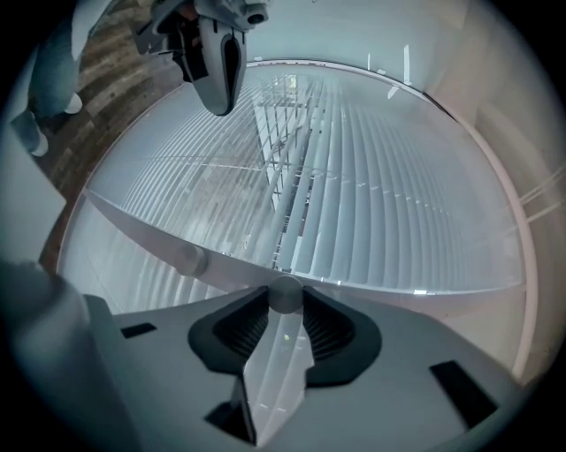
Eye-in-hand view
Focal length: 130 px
Operator: How far are the spot at [299, 114] and the small round grey metal knob @ [285, 294] from each other? I need it in inches.
Robot: Roughly 16 inches.
Operator: Tell me the distance from the viewpoint to the spot at [315, 146]. I need it in inches.
Robot: Around 9 inches.
Operator: Tell me how far it is between the spot at [348, 227] and the spot at [394, 258]. I need it in inches.
Robot: That's roughly 3 inches.
Operator: Of the spot at [356, 276] and the spot at [266, 160], which has the smaller depth?
Robot: The spot at [356, 276], it seems.
Operator: Depth reading at the small round grey metal knob @ [285, 294]? I need it in inches.
Robot: About 4 inches.
